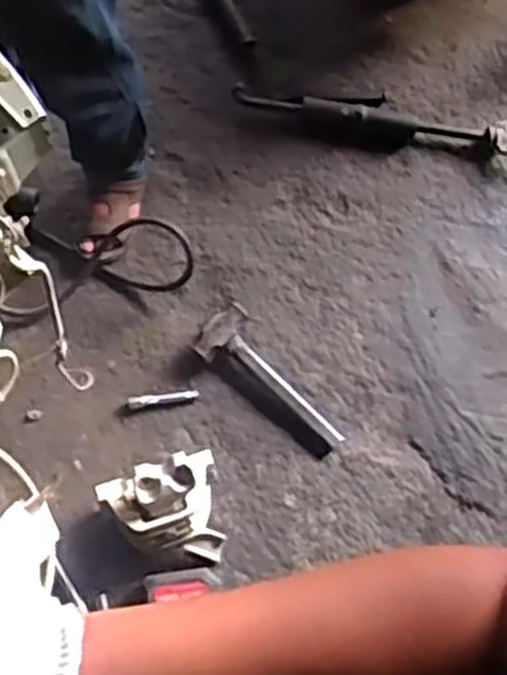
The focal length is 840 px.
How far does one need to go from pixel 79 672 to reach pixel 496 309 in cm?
127.3

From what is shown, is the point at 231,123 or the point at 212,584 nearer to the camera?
the point at 212,584

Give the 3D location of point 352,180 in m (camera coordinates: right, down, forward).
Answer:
(0.192, -0.308, 1.619)

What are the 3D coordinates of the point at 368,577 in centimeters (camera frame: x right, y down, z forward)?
(6.2, 12.8, 47.7)

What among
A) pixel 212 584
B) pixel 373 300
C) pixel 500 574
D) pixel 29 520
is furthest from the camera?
pixel 373 300

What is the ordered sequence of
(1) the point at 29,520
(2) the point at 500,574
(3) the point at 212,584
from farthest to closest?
(3) the point at 212,584 → (1) the point at 29,520 → (2) the point at 500,574

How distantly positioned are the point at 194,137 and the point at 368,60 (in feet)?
1.321

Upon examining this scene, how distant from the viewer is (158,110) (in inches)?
63.78

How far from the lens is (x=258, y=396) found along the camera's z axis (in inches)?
57.97

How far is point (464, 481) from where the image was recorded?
1.477 meters

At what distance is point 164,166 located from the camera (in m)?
1.612

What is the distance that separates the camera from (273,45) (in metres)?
1.648

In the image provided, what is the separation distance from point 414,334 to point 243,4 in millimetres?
751

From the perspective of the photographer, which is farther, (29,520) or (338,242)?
(338,242)

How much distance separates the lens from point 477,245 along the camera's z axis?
1599 millimetres

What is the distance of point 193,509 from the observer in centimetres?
134.4

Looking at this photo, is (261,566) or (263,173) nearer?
(261,566)

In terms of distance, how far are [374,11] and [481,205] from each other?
18.72 inches

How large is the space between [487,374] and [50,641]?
1.226 metres

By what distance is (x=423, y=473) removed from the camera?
58.28 inches

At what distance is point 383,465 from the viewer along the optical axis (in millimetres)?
1478

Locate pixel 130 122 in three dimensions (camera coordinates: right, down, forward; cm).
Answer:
(-20.3, -35.6, 134.7)

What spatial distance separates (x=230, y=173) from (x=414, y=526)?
0.715 m
